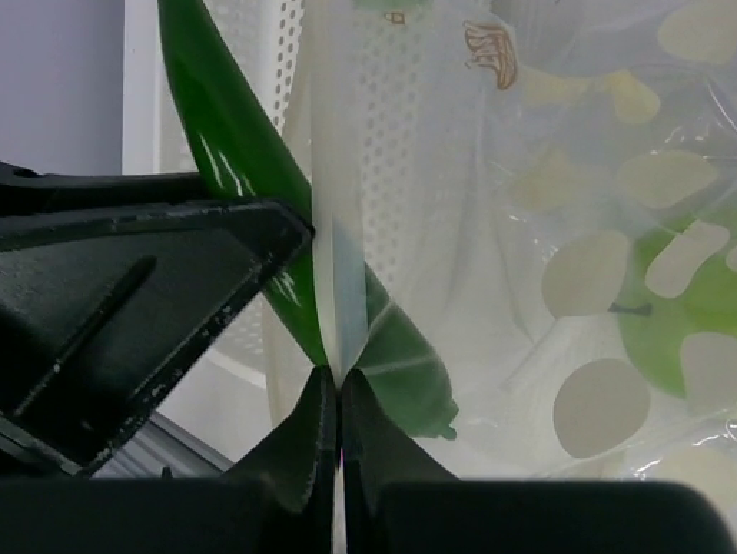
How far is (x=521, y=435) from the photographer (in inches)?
12.86

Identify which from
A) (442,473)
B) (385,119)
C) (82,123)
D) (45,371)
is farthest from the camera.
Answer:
(82,123)

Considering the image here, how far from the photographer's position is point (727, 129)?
0.883ft

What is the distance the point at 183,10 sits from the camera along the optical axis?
132 mm

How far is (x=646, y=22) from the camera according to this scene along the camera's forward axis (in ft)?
0.938

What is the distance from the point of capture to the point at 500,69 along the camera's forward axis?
0.326 m

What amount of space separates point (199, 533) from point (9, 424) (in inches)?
4.76

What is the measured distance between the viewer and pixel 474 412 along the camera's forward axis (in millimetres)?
335

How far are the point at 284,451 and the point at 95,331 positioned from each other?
7.0 centimetres

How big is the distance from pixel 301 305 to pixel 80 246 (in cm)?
5.5

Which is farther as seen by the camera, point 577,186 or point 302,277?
point 577,186

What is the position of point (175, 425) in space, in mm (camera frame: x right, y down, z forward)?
(-213, 164, 601)

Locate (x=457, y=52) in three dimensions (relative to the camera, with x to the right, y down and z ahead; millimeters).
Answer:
(51, -130, 332)

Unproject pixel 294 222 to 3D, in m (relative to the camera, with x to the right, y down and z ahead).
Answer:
(-0.017, -0.013, 0.131)

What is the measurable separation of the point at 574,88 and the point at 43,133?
536 millimetres

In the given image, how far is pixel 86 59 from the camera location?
603 millimetres

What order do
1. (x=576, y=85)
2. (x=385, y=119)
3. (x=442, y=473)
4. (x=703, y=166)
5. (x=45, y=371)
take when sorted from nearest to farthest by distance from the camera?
(x=442, y=473)
(x=45, y=371)
(x=703, y=166)
(x=576, y=85)
(x=385, y=119)

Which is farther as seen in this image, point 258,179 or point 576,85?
point 576,85

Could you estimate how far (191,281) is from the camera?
0.427 feet

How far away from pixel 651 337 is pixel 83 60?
609mm

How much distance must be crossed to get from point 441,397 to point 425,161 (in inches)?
8.05

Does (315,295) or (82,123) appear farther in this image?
(82,123)

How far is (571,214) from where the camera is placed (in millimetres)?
311
